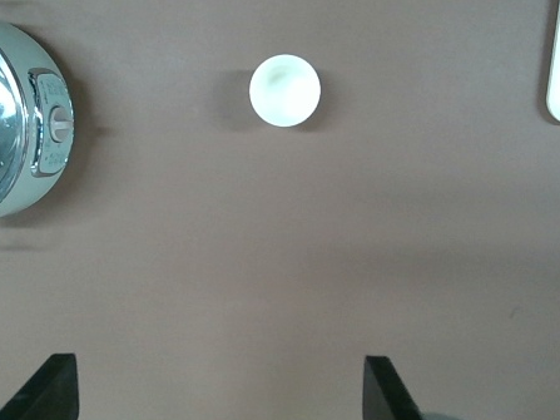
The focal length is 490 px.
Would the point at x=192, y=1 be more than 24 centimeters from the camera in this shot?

Yes

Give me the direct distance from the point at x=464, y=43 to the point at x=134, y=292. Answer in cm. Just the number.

53.3

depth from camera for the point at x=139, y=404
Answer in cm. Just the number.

68.8

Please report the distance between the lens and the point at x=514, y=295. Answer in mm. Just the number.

662

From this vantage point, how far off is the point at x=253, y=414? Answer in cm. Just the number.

69.2

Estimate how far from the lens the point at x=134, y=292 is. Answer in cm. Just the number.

65.6

